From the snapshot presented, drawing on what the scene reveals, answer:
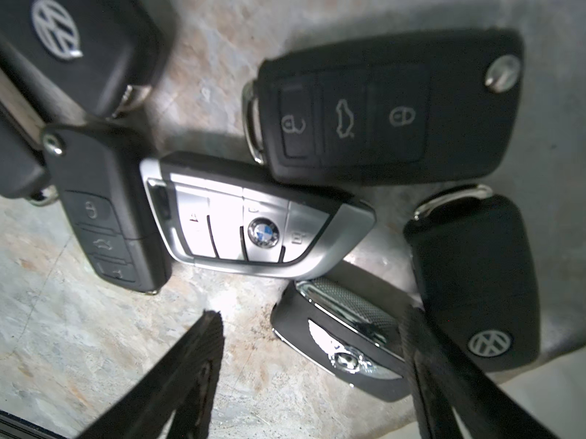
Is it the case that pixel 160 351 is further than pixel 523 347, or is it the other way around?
pixel 160 351

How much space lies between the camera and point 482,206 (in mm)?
72

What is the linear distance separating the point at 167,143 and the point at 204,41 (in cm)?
3.5

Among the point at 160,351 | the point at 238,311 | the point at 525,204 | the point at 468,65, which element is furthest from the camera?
the point at 160,351

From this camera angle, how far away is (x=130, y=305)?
131 mm

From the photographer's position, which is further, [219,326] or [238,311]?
[238,311]

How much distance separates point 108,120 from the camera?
0.094m

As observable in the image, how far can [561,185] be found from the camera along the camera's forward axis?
7.5cm

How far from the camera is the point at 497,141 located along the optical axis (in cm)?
6.0

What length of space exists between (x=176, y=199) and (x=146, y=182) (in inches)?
0.45

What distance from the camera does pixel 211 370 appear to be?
0.090 meters

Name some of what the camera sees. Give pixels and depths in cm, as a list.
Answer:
- winged chrome badge (346, 359): 9.9 cm
- silver key (254, 228): 8.5 cm

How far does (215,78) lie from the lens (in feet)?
0.272

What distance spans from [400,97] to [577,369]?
12.5 cm

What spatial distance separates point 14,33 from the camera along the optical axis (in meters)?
0.074

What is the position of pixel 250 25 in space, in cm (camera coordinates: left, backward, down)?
(1.3, -7.6, -5.6)

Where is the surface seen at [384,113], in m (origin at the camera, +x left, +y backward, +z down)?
(-0.024, -0.064, -0.026)

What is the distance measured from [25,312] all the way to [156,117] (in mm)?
142
